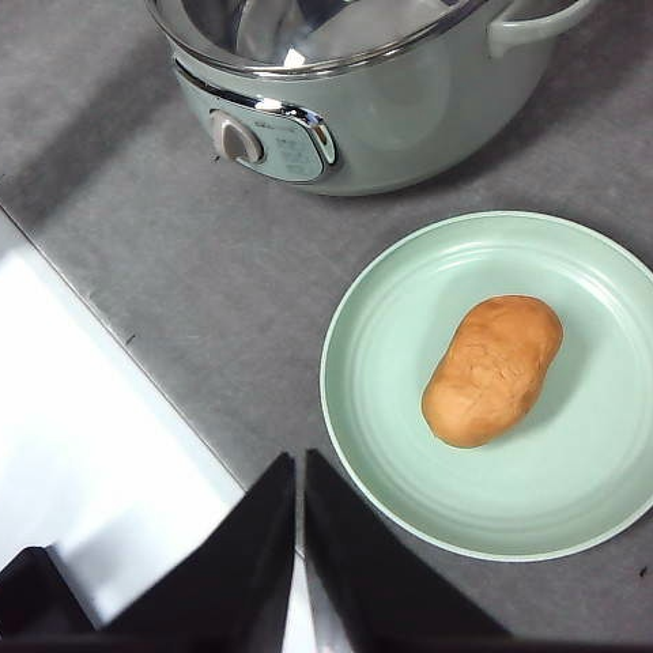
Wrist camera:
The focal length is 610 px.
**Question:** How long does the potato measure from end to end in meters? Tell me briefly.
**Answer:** About 0.088 metres.

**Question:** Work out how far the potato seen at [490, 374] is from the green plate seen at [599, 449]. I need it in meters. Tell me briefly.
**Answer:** Estimated: 0.079 metres.

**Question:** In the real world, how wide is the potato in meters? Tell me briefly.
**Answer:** Around 0.049 metres across.

